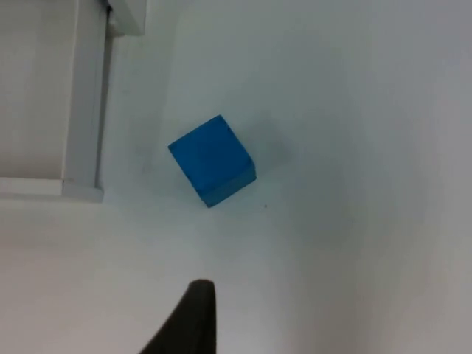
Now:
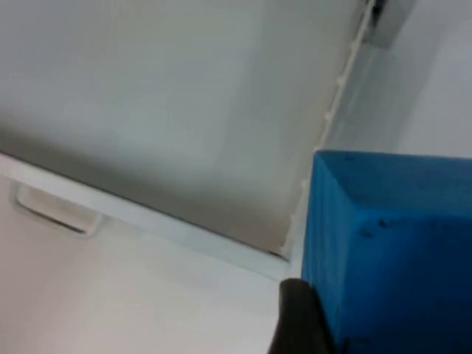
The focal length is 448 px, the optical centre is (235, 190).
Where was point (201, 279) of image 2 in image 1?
[36, 243]
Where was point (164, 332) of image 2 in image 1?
[14, 293]
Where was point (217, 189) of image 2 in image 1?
[35, 172]
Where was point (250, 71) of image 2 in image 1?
[44, 81]
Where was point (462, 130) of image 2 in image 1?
[203, 79]
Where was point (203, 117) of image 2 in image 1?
[15, 122]
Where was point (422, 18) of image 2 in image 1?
[158, 13]
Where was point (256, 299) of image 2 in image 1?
[82, 244]
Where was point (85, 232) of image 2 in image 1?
out of view
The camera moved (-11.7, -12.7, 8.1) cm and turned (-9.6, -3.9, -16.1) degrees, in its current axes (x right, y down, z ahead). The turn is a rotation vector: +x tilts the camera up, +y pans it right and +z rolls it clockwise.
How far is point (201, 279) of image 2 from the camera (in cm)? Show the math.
Same point in image 1: (36, 243)
Lens distortion: small
Without the rotation = (36, 243) rotated by (9.6, 3.9, 16.1) degrees = (74, 116)
Shift in y = 116 - 279 = -163 px
Pixels from centre = 116 - 190 = -74 px
Depth = (focal length × move down - pixels from centre × move ahead) / shift = (448 × (-12.7) - (-74) × 8.1) / (-163) = (-5689.6 - (-599.4)) / (-163) = -5090.2 / (-163) = 31.2 cm
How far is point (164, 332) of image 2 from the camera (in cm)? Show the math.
Same point in image 1: (14, 293)
Lens distortion: small
Without the rotation = (14, 293) rotated by (9.6, 3.9, 16.1) degrees = (44, 157)
Shift in y = 157 - 332 = -175 px
Pixels from centre = 157 - 190 = -33 px
Depth = (focal length × move down - pixels from centre × move ahead) / shift = (448 × (-12.7) - (-33) × 8.1) / (-175) = (-5689.6 - (-267.3)) / (-175) = -5422.3 / (-175) = 31.0 cm
